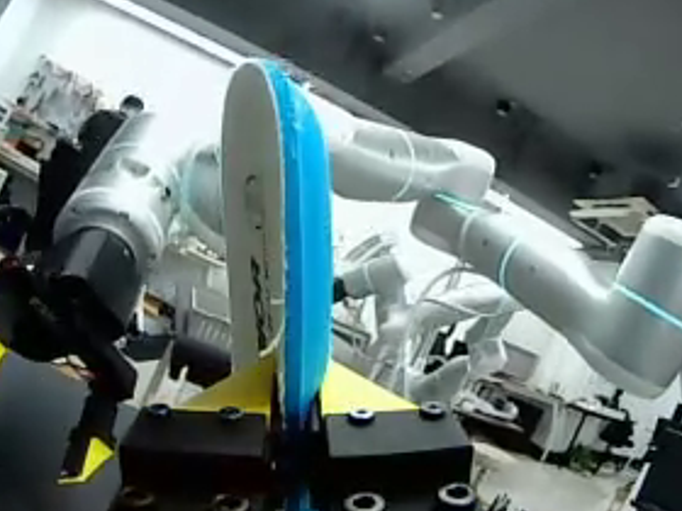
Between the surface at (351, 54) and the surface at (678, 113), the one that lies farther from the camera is the surface at (351, 54).
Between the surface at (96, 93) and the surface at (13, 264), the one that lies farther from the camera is the surface at (96, 93).
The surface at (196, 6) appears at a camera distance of four hundred nine centimetres.
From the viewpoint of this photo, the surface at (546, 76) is four hundred six centimetres away.
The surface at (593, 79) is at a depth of three hundred seventy-six centimetres.
